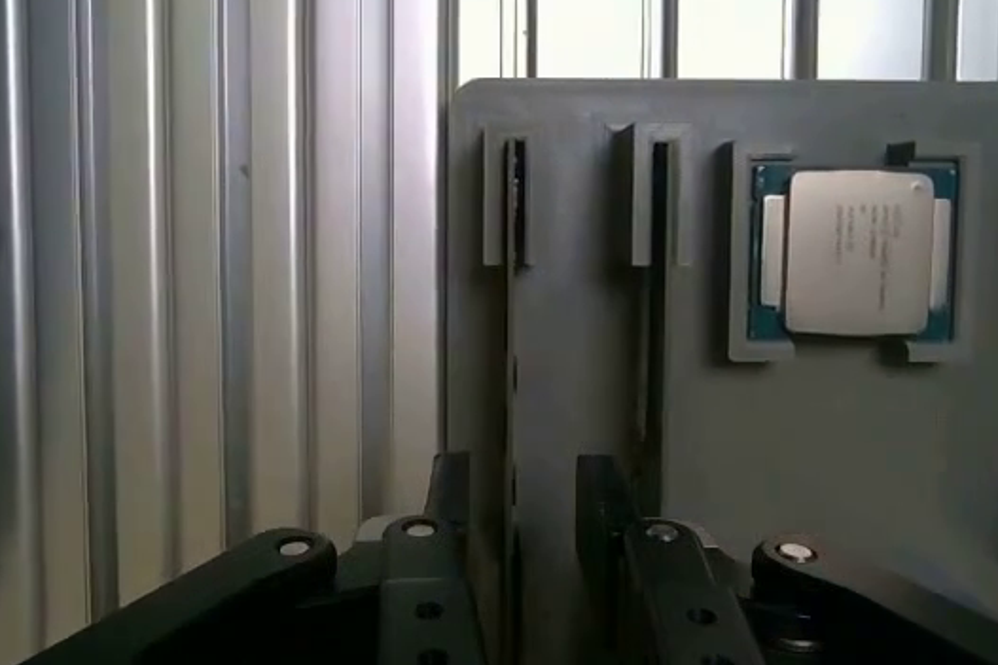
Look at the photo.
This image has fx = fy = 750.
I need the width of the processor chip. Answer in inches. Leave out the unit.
1.5
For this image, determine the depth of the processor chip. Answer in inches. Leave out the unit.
7.4
